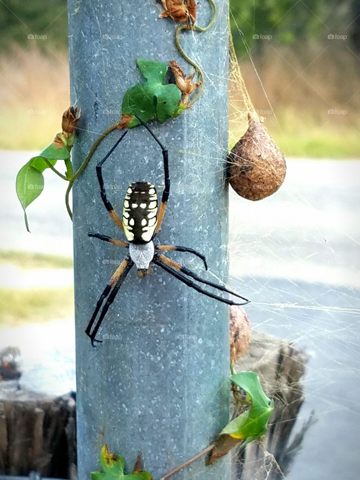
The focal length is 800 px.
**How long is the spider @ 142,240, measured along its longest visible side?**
The maximum extent of the spider @ 142,240 is roughly 6.5cm.

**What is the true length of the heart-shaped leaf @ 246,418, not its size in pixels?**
Lengthwise, the heart-shaped leaf @ 246,418 comes in at around 3.0cm.

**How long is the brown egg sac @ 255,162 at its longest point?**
Tip to tip, the brown egg sac @ 255,162 measures about 2.7cm.

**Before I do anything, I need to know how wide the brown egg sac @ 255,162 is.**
The brown egg sac @ 255,162 is approximately 1.7cm in width.

